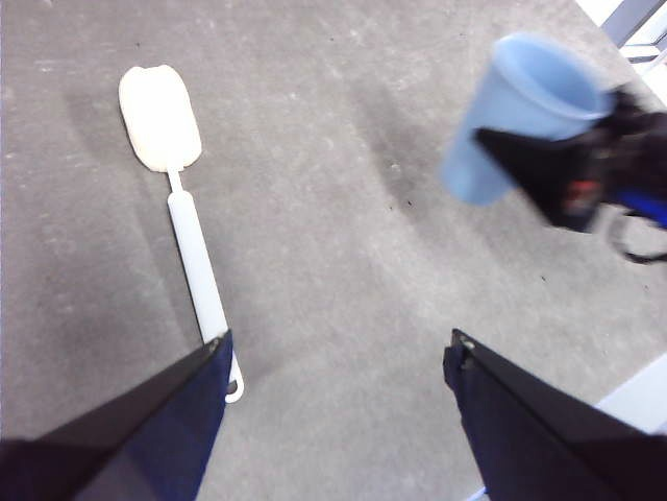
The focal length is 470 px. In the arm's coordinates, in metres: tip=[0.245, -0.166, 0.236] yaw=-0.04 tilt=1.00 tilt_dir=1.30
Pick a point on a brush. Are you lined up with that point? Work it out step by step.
Brush: pixel (192, 262)
Where the gripper would land if lowered vertically: (226, 479)
Offset right in the image ≈ -0.048 m
Offset up in the image ≈ 0.142 m
Image right, in the arm's axes = (cos(yaw), sin(yaw)) = (cos(-0.04), sin(-0.04)) = (0.999, -0.040)
Image up, in the arm's axes = (-sin(yaw), cos(yaw)) = (0.040, 0.999)
Move = offset right · image right + offset up · image up = -0.048 · (0.999, -0.040) + 0.142 · (0.040, 0.999) = (-0.042, 0.144) m
New position = tip + move = (0.245, -0.166) + (-0.042, 0.144) = (0.203, -0.022) m
Length of the move = √((-0.042)² + 0.144²) = 0.150 m
Lined up (within 0.02 m)? 0.150 ≥ 0.02, so no
